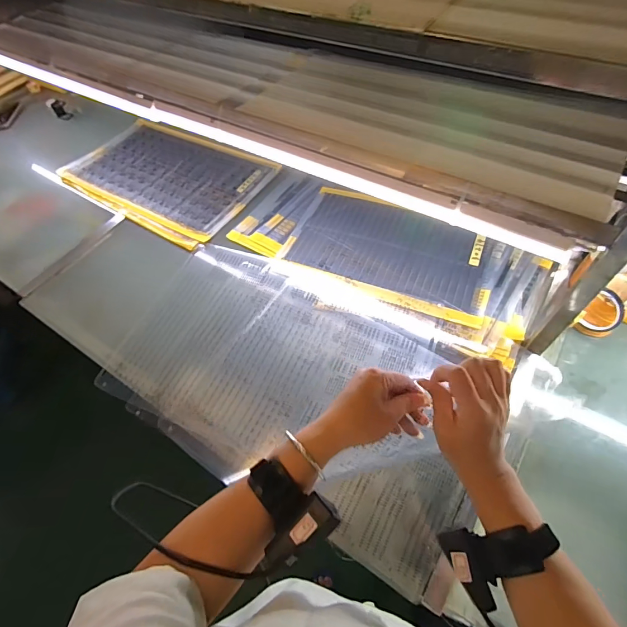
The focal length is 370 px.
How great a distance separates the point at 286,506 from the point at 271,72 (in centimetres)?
89.6

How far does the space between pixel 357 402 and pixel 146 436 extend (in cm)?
154.7

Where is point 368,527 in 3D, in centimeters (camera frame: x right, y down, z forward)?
(9.0, 35.0, 60.8)

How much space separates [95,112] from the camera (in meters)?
1.482

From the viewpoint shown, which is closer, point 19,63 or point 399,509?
point 399,509

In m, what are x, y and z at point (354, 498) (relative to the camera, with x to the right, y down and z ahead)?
(0.069, 0.313, 0.631)

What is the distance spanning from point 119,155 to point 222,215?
518 mm

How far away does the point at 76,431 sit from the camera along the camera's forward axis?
1.589 meters

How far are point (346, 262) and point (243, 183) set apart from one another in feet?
1.475

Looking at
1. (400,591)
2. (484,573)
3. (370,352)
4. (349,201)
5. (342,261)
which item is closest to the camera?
(484,573)

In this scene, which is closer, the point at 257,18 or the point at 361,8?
the point at 361,8

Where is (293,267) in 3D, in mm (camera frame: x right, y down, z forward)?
(-49, -113, 913)

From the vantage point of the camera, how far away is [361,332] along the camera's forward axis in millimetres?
801

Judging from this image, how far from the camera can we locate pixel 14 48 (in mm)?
1275

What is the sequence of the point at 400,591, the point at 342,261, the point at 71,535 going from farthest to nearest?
the point at 71,535
the point at 342,261
the point at 400,591

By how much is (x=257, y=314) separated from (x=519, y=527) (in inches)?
24.55

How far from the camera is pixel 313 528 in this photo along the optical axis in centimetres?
33.4

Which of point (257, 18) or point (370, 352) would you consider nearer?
point (257, 18)

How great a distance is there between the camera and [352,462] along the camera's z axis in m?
0.461

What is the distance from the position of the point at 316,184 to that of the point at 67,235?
2.332 ft

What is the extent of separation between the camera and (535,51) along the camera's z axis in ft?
1.492

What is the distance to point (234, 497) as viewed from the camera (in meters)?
0.365

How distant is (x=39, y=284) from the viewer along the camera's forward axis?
0.926 metres
